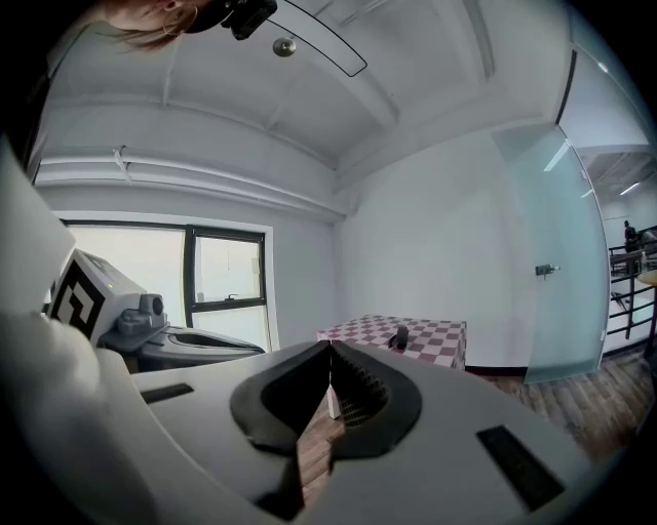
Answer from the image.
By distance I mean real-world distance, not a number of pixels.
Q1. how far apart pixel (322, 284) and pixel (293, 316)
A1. 63.7 centimeters

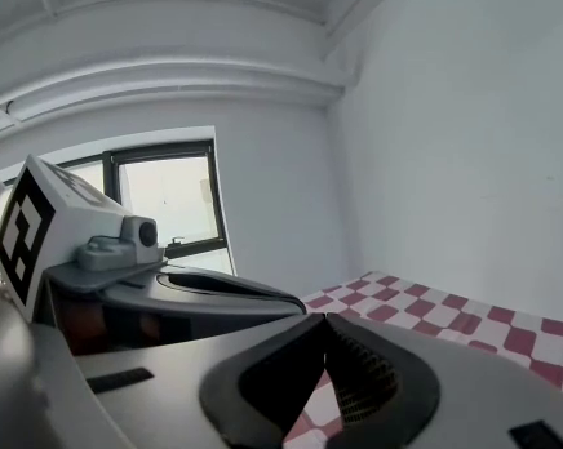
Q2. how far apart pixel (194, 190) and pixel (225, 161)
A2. 43.3 centimeters

